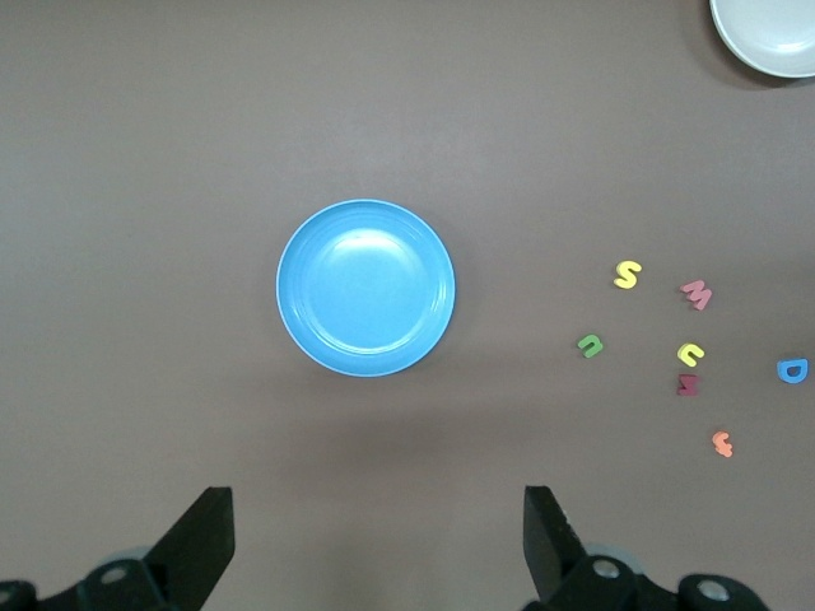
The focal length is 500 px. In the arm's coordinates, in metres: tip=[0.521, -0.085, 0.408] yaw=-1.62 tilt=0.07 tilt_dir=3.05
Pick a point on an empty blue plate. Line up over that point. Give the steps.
Empty blue plate: at (367, 288)
Where the gripper would land: (403, 309)
Error right in the image: about -0.041 m
Error up in the image: about 0.025 m
Image right, in the arm's axes = (cos(yaw), sin(yaw)) = (cos(-1.62), sin(-1.62)) = (-0.049, -0.999)
Image up, in the arm's axes = (-sin(yaw), cos(yaw)) = (0.999, -0.049)
Move = error right * image right + error up * image up = -0.041 * (-0.049, -0.999) + 0.025 * (0.999, -0.049) = (0.027, 0.040) m
Goal = tip + move = (0.521, -0.085) + (0.027, 0.040) = (0.548, -0.045) m
Distance to move = sqrt(0.027^2 + 0.040^2) = 0.048 m
Already lined up (within 0.02 m)? 0.048 >= 0.02, so no
